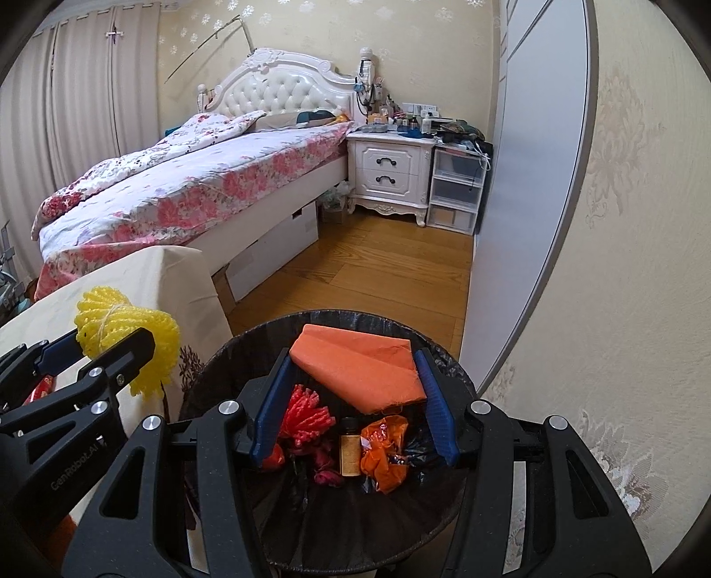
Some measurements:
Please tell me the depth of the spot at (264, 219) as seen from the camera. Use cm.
~108.3 cm.
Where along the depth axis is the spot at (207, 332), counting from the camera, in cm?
~39.3 cm.
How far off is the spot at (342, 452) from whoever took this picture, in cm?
~25.1 cm.
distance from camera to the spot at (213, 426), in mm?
~62 mm.
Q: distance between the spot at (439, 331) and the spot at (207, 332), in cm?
~85.2 cm.
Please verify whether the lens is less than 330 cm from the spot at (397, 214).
Yes.
